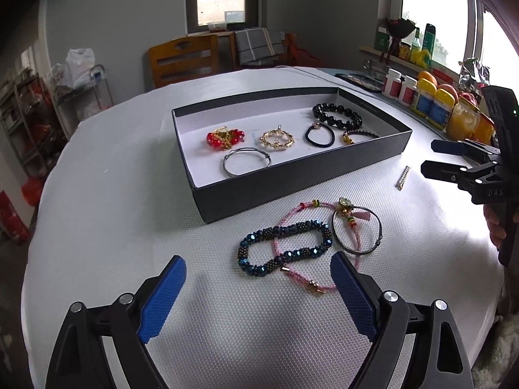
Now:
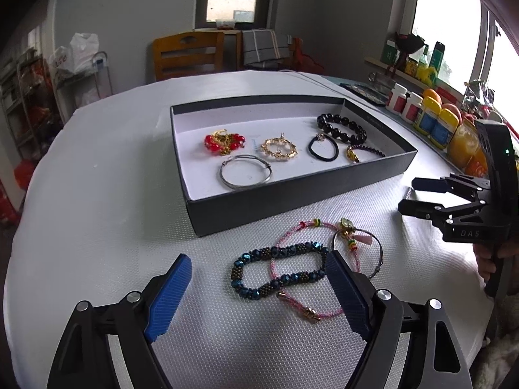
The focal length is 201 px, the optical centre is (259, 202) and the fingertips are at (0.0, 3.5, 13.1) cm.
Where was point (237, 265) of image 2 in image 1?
[243, 245]
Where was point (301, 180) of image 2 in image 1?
[298, 163]
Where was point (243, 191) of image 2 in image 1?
[244, 176]
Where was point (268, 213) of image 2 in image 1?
[270, 198]
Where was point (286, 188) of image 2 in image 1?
[285, 173]
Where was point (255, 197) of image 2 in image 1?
[256, 183]
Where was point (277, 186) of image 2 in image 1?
[275, 169]
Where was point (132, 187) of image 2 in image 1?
[142, 186]
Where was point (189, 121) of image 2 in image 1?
[191, 122]
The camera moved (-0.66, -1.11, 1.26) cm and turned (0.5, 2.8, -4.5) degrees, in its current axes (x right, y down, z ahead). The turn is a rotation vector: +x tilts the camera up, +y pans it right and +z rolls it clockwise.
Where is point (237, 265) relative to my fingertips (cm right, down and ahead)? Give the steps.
Same point in image 1: (243, 245)
Lens distortion: small
With the camera's turn undone = (243, 245) rotated by (-0.5, -2.8, 4.5) degrees = (230, 245)
Shift in y = 245 − 265 = -20 px
Pixels from centre = 245 − 202 = 43 px
Depth = (focal length × move down − pixels from centre × move ahead) ÷ shift = (201 × (-1.11) − 43 × 1.26) ÷ (-20) = (-223.11 − 54.18) ÷ (-20) = -277.29 ÷ (-20) = 13.9 cm
Right of the camera ≈ -1.5 cm
Down from the camera ≈ 4.5 cm
From the fingertips = (right, down, depth) − fingertips = (-1.5, 4.5, 13.9) − (0.0, 3.5, 13.1) = (-1.5, 1.0, 0.8) cm
If I closed now, would that point be between the fingertips? maybe
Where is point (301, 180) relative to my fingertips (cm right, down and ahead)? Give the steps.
Same point in image 1: (298, 163)
Lens distortion: small
With the camera's turn undone = (298, 163) rotated by (-0.5, -2.8, 4.5) degrees = (291, 168)
Shift in y = 168 − 180 = -12 px
Pixels from centre = 168 − 202 = -34 px
Depth = (focal length × move down − pixels from centre × move ahead) ÷ shift = (201 × (-1.11) − (-34) × 1.26) ÷ (-12) = (-223.11 − (-42.84)) ÷ (-12) = -180.27 ÷ (-12) = 15.0 cm
Right of the camera ≈ 3.3 cm
Down from the camera ≈ -1.7 cm
From the fingertips = (right, down, depth) − fingertips = (3.3, -1.7, 15.0) − (0.0, 3.5, 13.1) = (3.3, -5.2, 1.9) cm
If I closed now, would that point be between the fingertips? no
